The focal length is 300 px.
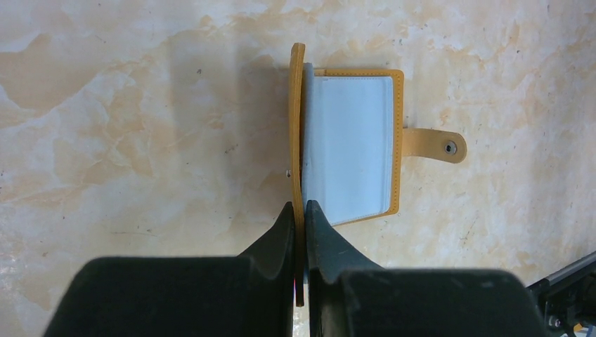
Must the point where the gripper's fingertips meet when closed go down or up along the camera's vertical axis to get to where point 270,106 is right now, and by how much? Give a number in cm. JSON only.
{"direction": "up", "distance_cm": 5.6}

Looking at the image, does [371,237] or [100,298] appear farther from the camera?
[371,237]

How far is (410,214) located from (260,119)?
14.8 centimetres

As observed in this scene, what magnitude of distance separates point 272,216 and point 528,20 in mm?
298

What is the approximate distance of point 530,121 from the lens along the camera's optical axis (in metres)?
0.307

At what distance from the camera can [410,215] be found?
0.813 ft

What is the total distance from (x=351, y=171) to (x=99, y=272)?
171mm

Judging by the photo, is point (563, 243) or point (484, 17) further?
point (563, 243)

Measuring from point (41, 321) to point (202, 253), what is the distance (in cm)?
7.9

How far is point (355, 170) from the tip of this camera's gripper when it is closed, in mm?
60

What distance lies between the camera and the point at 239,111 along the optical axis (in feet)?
0.567

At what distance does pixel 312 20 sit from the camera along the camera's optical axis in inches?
7.26

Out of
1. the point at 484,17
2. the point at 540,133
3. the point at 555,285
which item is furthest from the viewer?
the point at 555,285

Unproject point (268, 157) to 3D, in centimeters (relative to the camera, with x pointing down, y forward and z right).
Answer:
(-0.7, 18.5, -2.1)

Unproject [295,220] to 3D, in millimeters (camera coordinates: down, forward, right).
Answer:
(20, 119, -3)

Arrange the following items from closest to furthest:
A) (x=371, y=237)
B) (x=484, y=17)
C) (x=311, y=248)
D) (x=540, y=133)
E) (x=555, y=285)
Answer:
(x=311, y=248) < (x=371, y=237) < (x=484, y=17) < (x=540, y=133) < (x=555, y=285)

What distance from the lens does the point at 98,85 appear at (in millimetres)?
141

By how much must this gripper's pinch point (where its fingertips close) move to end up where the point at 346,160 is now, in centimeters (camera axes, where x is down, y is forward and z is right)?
(-2.4, 4.2, 2.8)

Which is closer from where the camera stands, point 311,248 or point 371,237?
point 311,248

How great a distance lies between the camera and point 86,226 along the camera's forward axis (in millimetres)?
148

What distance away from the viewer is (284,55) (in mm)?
180

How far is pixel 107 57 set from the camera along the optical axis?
141 millimetres

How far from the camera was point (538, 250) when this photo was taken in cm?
35.4

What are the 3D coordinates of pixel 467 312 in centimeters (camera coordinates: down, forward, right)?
(1.5, 3.1, 1.7)

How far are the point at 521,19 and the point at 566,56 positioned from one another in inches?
3.64

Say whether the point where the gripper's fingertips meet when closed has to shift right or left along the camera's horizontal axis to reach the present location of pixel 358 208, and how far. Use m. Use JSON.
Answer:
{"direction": "right", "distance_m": 0.037}

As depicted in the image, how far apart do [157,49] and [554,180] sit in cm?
41.7
